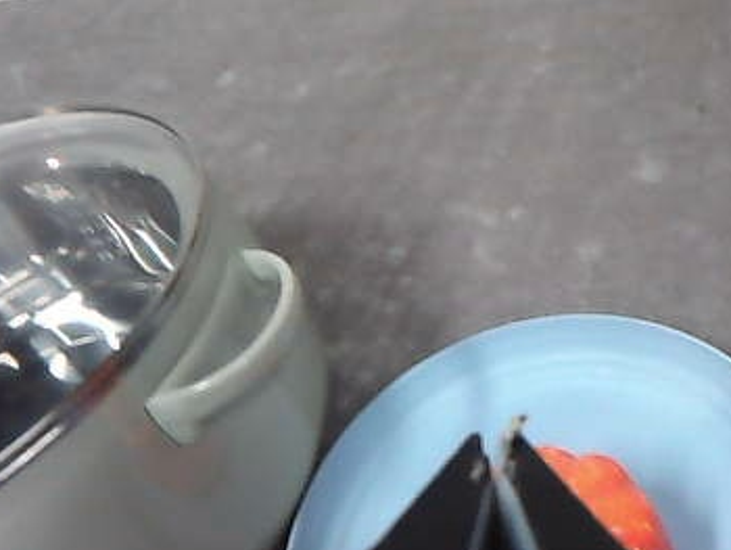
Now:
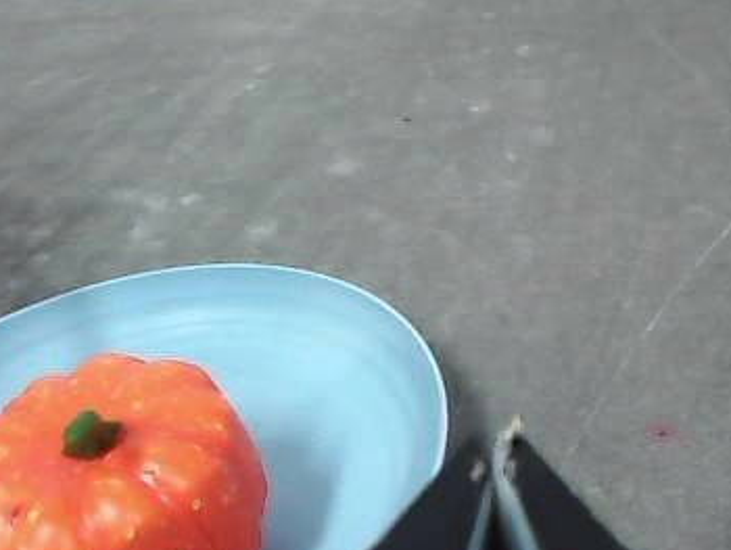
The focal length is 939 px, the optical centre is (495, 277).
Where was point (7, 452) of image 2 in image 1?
hidden
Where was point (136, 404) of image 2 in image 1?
hidden
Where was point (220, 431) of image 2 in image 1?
[646, 525]
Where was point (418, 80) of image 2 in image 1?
[705, 56]
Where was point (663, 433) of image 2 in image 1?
out of view
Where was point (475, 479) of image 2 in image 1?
on the gripper
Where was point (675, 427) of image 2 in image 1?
out of view
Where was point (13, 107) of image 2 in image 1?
[332, 103]
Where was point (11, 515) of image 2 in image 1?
out of view
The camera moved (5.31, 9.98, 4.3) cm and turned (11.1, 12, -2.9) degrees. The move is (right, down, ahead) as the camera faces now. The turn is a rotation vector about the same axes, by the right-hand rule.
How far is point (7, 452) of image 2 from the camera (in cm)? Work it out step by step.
Match in image 1: hidden, so can't triangulate
Estimated depth ≈ 23.5 cm
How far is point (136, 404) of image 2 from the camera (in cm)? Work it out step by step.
Match in image 1: hidden, so can't triangulate
Estimated depth ≈ 24.7 cm
